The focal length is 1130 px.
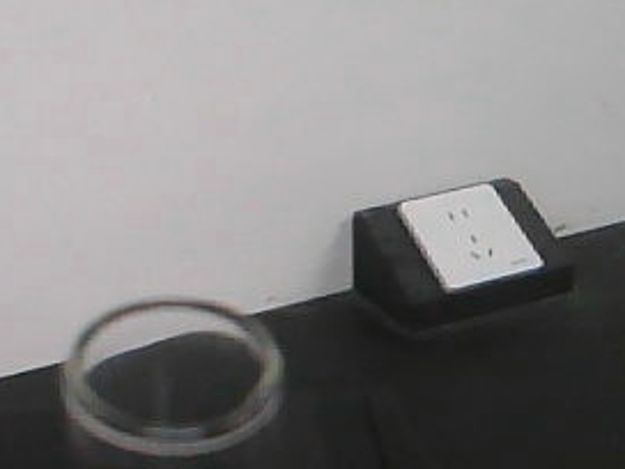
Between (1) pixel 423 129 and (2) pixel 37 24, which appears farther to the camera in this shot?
(1) pixel 423 129

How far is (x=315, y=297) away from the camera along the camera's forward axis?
3.043ft

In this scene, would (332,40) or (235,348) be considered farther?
(332,40)

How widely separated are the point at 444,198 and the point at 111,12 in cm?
31.9

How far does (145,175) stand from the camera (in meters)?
0.820

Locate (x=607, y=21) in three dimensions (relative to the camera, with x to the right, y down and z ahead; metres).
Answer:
(0.241, -0.176, 0.973)

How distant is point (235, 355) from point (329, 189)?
802 millimetres

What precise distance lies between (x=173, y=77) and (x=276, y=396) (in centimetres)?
72.3

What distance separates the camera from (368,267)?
91.5cm

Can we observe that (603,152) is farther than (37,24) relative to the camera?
Yes

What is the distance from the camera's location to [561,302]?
3.007 ft

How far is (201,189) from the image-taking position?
0.846m

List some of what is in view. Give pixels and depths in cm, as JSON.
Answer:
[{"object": "wedge-shaped black socket box", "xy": [472, 240], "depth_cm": 91.2}]

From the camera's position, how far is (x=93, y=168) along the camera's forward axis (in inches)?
31.41

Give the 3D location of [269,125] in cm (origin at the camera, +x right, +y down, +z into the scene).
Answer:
(-3.1, -8.2, 85.5)

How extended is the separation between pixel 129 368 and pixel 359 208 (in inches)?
32.46

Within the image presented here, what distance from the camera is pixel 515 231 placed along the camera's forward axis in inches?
36.52

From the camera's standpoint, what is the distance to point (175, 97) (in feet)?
2.656
